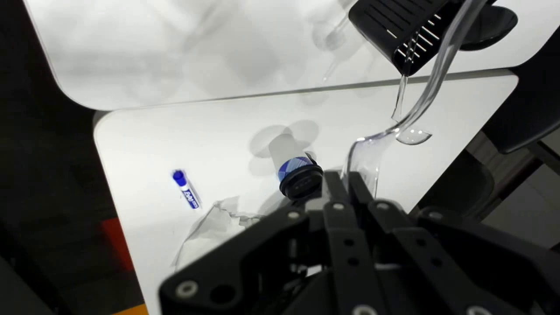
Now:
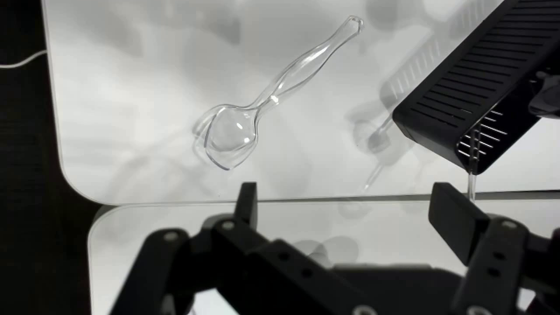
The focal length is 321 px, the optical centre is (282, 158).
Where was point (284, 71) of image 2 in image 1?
out of view
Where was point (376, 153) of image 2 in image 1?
[333, 50]
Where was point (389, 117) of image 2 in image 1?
[345, 16]
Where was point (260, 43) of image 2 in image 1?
out of view
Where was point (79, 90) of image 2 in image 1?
[55, 13]
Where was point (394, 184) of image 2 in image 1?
[349, 75]
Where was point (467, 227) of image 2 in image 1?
on the gripper
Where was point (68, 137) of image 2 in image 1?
[56, 57]
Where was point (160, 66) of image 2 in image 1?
out of view
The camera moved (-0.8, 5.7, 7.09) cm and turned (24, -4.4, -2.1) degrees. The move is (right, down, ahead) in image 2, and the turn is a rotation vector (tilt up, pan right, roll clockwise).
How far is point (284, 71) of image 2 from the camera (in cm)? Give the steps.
Match in image 1: out of view, so can't triangulate
Estimated depth ≈ 34.6 cm
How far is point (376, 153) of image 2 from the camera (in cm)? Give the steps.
Match in image 1: (333, 50)
Lens distortion: small
With the camera's turn undone = (333, 50) rotated by (-24, 4.4, 2.1) degrees = (357, 190)
Shift in y = 190 - 153 = 37 px
Pixels from centre = 190 - 158 = 32 px
Depth = (focal length × move down - pixels from centre × move ahead) / shift = (321 × 5.7 - 32 × 7.09) / 37 = (1829.7 - 226.88) / 37 = 1602.82 / 37 = 43.3 cm
